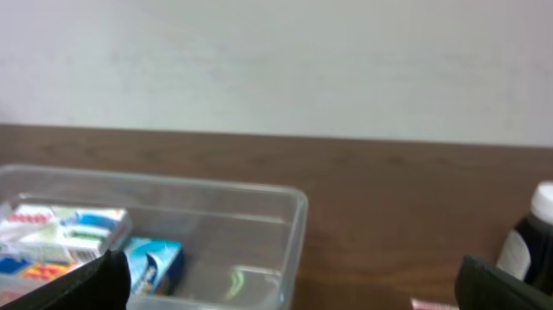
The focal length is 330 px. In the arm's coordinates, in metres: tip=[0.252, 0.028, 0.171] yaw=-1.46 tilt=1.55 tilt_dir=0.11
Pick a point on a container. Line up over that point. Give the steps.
Container: pixel (235, 222)
Spot straight below the gripper: below the picture
Offset right in the picture ≈ -0.060 m
Offset up in the picture ≈ 0.182 m
Picture right, in the arm's axes = (cos(yaw), sin(yaw)) = (cos(-1.46), sin(-1.46)) = (0.111, -0.994)
Picture up, in the arm's axes = (-sin(yaw), cos(yaw)) = (0.994, 0.111)
Move = offset right × picture right + offset up × picture up = -0.060 × (0.111, -0.994) + 0.182 × (0.994, 0.111) = (0.174, 0.080) m
New position = tip + move = (0.252, 0.028) + (0.174, 0.080) = (0.426, 0.108) m
Distance to move = √(0.174² + 0.080²) = 0.192 m
Lined up already (within 0.02 m)? 0.192 ≥ 0.02, so no
